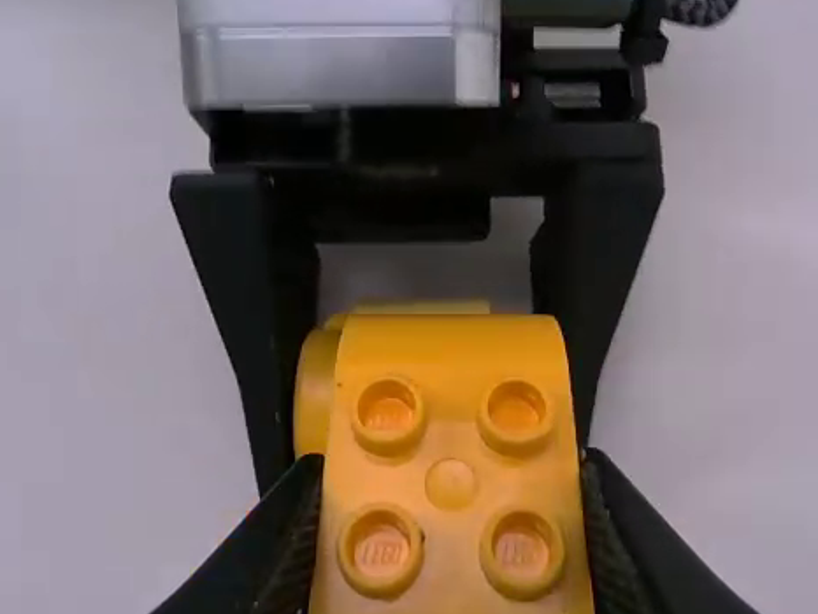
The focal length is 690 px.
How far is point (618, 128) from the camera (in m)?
0.14
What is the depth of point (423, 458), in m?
0.09
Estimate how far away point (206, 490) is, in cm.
16.9
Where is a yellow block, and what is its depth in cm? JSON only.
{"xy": [452, 546], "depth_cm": 8.0}
